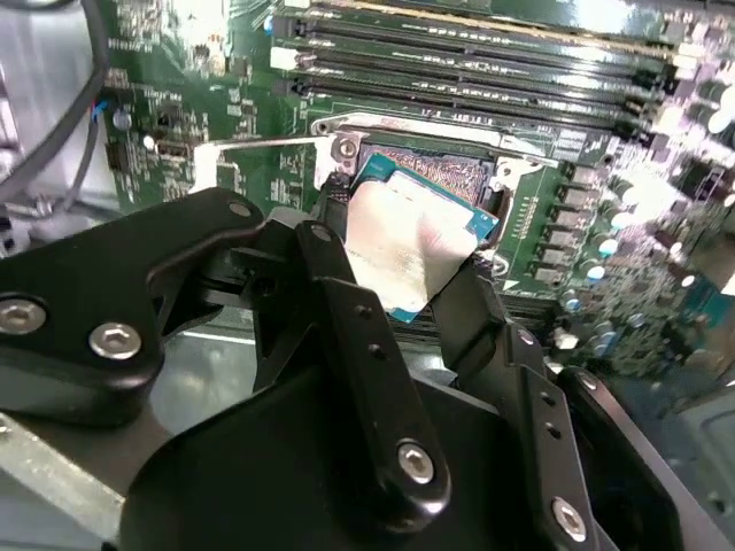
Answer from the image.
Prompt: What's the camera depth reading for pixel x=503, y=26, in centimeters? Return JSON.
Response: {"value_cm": 17.1}

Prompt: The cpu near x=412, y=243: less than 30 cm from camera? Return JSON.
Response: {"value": true}

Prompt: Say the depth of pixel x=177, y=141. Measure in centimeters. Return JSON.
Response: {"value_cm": 19.3}

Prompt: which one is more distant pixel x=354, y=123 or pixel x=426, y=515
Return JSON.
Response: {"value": "pixel x=354, y=123"}

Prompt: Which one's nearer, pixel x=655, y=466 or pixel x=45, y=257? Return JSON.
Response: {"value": "pixel x=45, y=257"}

